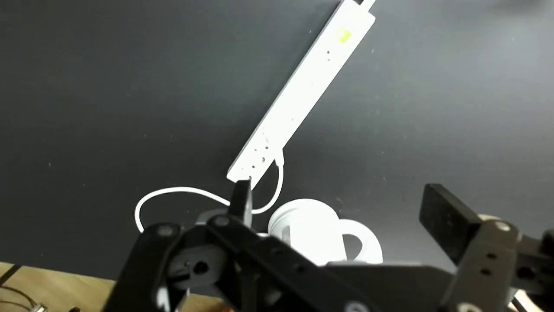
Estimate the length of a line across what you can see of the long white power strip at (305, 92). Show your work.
Real size ~ 5.3 cm
Edge pixels: (288, 80), (316, 100)
Apparent size = sqrt((316 - 288)**2 + (100 - 80)**2) = 34 px
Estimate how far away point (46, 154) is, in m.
0.550
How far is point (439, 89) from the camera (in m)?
0.499
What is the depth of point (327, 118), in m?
0.520
